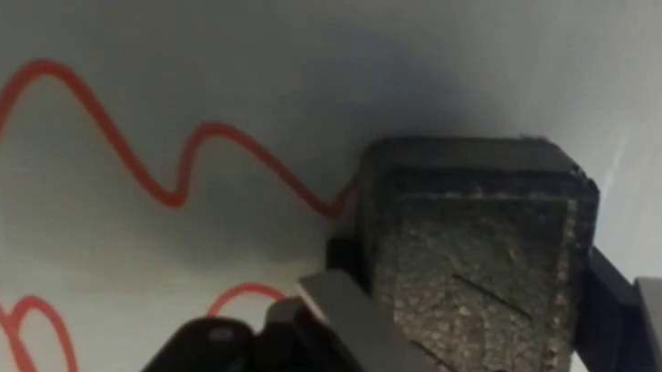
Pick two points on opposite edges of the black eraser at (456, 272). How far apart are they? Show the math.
Real size: about 4.7 cm
Opposite edges: (362, 261), (581, 287)
Size in pixels = sqrt((581 - 362)^2 + (287 - 261)^2) = 221 px
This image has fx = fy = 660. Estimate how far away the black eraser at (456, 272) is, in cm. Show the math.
Distance = focal length * real size / size in pixels = 660 * 4.7 / 221 = 14.0 cm
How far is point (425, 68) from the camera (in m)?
0.16
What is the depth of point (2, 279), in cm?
13.7
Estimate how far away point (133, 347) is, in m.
0.15
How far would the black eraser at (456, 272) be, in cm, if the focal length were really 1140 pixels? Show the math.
Distance = focal length * real size / size in pixels = 1140 * 4.7 / 221 = 24.2 cm
